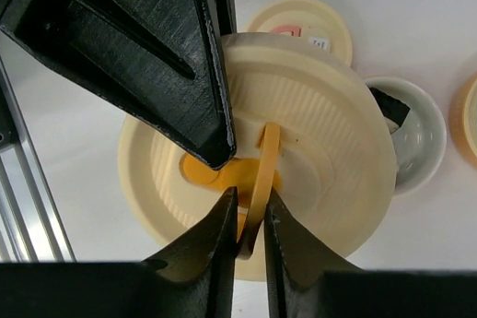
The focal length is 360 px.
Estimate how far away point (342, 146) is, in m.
0.15
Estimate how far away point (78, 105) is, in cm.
40.5
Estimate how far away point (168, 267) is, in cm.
7.1
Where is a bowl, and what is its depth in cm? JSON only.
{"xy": [419, 140], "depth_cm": 33.4}
